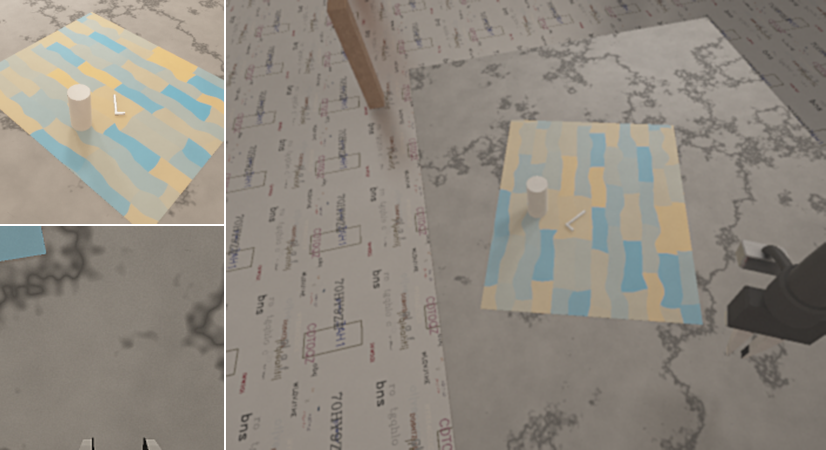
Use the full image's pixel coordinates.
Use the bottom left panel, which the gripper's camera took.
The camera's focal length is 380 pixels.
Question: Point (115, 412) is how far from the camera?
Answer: 7.3in

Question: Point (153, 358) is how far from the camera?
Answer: 7.0in

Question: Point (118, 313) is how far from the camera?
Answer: 6.6in

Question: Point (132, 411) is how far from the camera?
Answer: 7.3in

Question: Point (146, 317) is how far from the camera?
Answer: 6.7in

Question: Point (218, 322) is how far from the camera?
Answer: 6.8in

